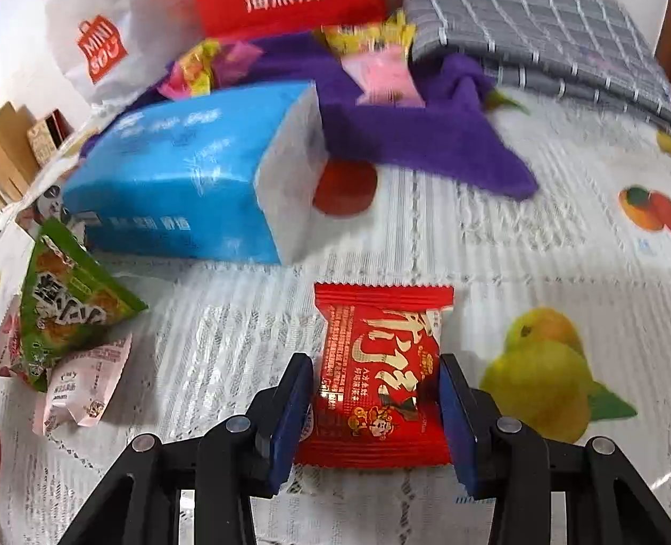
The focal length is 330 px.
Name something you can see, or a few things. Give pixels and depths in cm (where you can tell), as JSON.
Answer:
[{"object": "red snack packet", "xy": [380, 373], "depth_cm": 10.7}, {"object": "small pink packet", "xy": [83, 385]}, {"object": "green triangular packet", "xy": [66, 300]}]

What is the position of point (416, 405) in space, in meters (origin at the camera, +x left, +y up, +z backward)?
(-0.026, -0.044, -0.100)

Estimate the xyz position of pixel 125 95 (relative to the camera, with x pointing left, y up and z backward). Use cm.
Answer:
(32.7, 26.4, -36.7)

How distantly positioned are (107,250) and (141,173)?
9.1 centimetres

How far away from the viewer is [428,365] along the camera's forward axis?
10.7cm

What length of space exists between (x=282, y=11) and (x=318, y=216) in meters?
0.304

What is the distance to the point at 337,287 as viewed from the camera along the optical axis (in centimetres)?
13.1

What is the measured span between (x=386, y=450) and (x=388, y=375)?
26 mm

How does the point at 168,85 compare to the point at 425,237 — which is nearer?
the point at 425,237

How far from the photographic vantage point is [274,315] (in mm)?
145

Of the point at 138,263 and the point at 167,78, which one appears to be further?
the point at 167,78

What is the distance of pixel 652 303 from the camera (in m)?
0.112

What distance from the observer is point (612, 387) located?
3.81 inches

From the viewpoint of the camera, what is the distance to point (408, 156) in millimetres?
181

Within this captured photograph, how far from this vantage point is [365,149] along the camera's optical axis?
187mm

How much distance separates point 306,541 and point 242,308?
0.104 metres

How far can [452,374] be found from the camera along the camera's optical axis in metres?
0.094

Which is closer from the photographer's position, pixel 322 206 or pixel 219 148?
pixel 219 148
